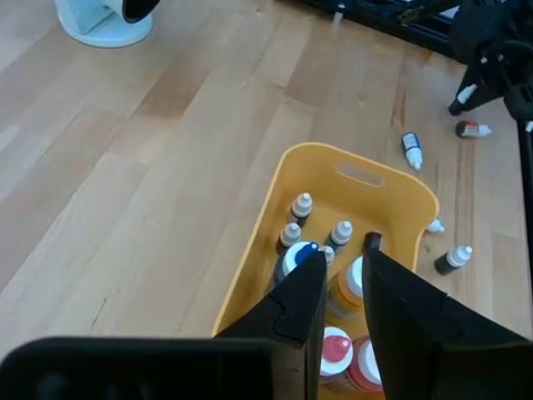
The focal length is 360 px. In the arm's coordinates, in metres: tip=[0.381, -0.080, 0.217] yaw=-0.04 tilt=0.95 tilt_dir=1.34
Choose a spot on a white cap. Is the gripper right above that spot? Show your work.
White cap: pixel (341, 232)
Spot straight below the gripper: (248, 372)
Error right in the picture: about 0.069 m
Error up in the picture: about 0.111 m
Picture right, in the arm's axes = (cos(yaw), sin(yaw)) = (cos(-0.04), sin(-0.04)) = (0.999, -0.040)
Picture up, in the arm's axes = (-sin(yaw), cos(yaw)) = (0.040, 0.999)
Move = error right * picture right + error up * picture up = 0.069 * (0.999, -0.040) + 0.111 * (0.040, 0.999) = (0.073, 0.108) m
Target = tip + move = (0.381, -0.080) + (0.073, 0.108) = (0.454, 0.028) m
Length of the move = sqrt(0.073^2 + 0.108^2) = 0.130 m
Lined up (within 0.02 m)? 0.130 >= 0.02, so no
